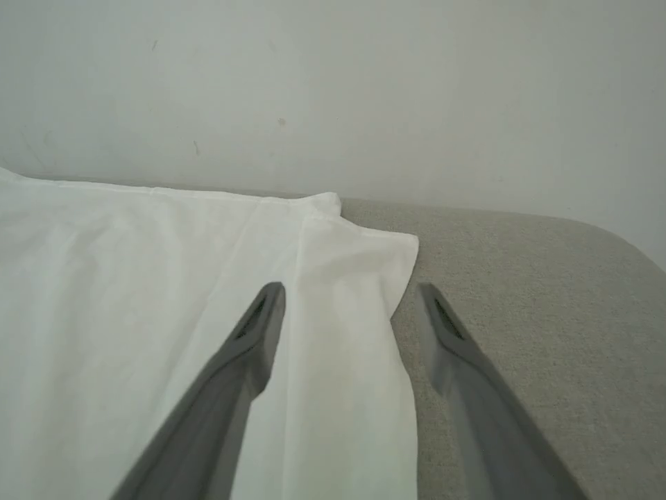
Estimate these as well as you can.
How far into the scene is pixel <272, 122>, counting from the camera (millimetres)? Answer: 450mm
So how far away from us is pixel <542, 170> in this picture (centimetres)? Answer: 45.3cm
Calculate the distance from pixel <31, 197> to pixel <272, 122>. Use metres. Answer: 0.267m
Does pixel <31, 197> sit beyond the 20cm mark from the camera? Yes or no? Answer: Yes
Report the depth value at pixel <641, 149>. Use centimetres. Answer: 42.1cm
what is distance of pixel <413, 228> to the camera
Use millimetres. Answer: 317mm
